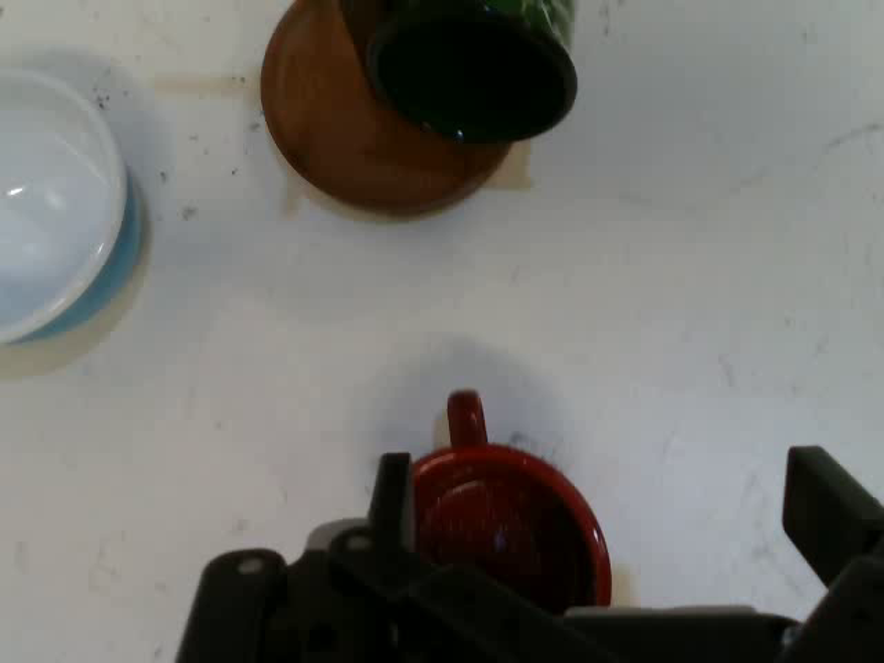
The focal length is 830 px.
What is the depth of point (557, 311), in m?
0.432
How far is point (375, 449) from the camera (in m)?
0.426
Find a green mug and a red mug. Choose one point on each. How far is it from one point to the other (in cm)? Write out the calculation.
Green mug: at (470, 61), depth ~ 38.4 cm
Red mug: at (504, 524), depth ~ 38.8 cm
Difference in the image plane ~ 21.4 cm
Depth difference = 38.8 - 38.4 = 0.4 cm
Straight-line distance = sqrt(difference in the image plane**2 + depth difference**2) = sqrt(21.4**2 + 0.4**2) = 21.4 cm
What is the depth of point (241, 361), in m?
0.448
